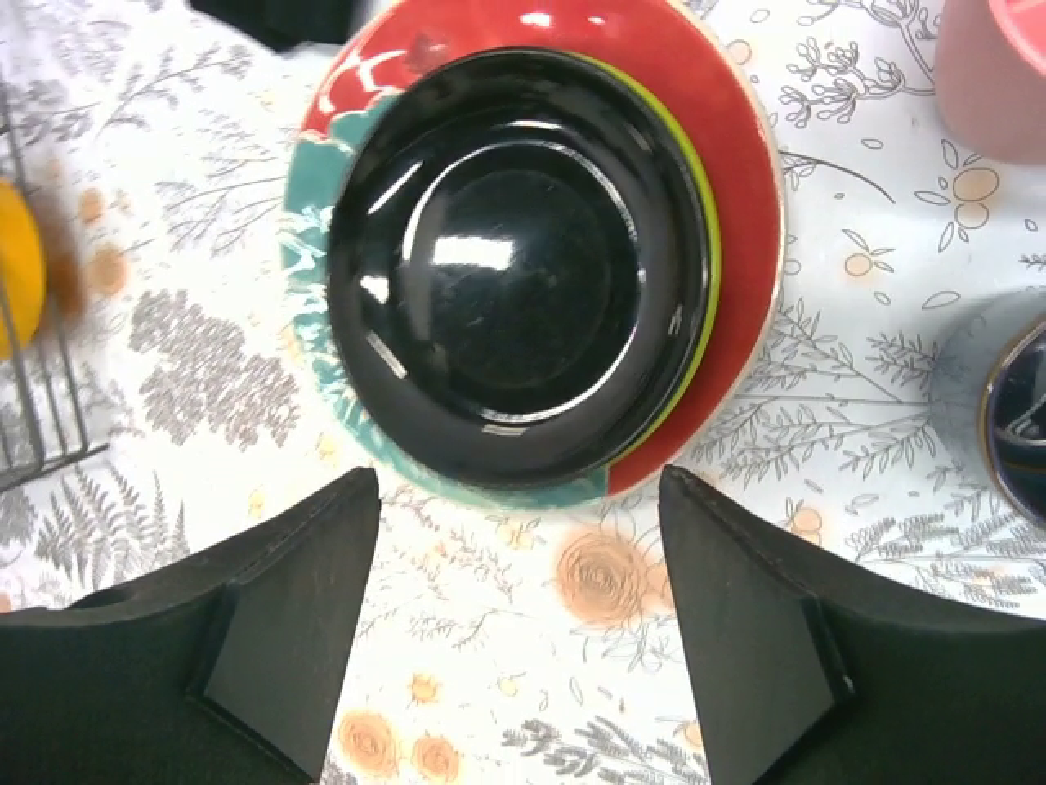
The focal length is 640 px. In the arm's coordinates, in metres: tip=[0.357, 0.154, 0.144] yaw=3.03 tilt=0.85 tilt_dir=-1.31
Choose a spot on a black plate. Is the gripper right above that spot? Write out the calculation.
Black plate: pixel (517, 260)
Spot straight below the gripper: (598, 440)
Error right in the picture ≈ -0.033 m
Error up in the picture ≈ 0.061 m
Picture right, in the arm's axes = (cos(yaw), sin(yaw)) = (cos(3.03), sin(3.03)) = (-0.994, 0.111)
Picture up, in the arm's axes = (-sin(yaw), cos(yaw)) = (-0.111, -0.994)
Move = error right · picture right + error up · picture up = -0.033 · (-0.994, 0.111) + 0.061 · (-0.111, -0.994) = (0.026, -0.064) m
New position = tip + move = (0.357, 0.154) + (0.026, -0.064) = (0.383, 0.090) m
Length of the move = √(0.026² + (-0.064)²) = 0.069 m
Lined up (within 0.02 m)? 0.069 ≥ 0.02, so no
